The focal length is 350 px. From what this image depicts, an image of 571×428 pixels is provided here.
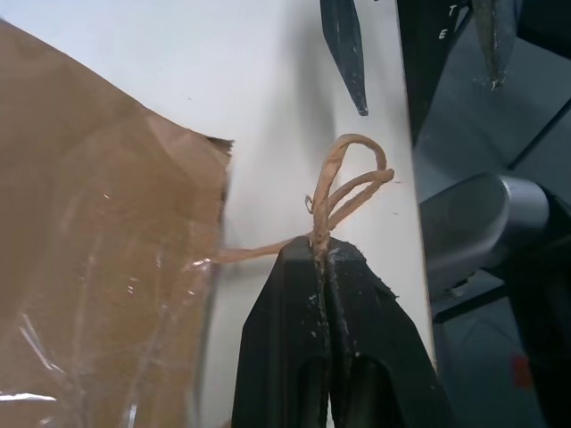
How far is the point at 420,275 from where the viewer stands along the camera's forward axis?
163mm

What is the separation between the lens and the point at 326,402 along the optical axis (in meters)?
0.062

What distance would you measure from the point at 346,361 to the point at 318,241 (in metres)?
0.033

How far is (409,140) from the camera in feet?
0.703

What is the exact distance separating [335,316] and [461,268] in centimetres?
32.9

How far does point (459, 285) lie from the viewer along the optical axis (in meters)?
0.380

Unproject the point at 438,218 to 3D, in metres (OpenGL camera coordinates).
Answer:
(0.160, -0.003, -0.371)

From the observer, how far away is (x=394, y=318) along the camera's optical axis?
0.064 m

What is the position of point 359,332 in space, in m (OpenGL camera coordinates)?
(0.013, -0.020, -0.061)

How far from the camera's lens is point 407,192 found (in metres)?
0.190

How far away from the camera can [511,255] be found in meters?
0.325

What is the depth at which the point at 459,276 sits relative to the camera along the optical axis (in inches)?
14.15

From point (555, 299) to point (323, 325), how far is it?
1.076 ft

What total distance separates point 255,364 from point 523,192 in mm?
339

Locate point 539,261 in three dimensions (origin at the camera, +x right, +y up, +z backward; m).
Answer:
(0.230, -0.042, -0.318)

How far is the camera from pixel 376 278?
0.238ft
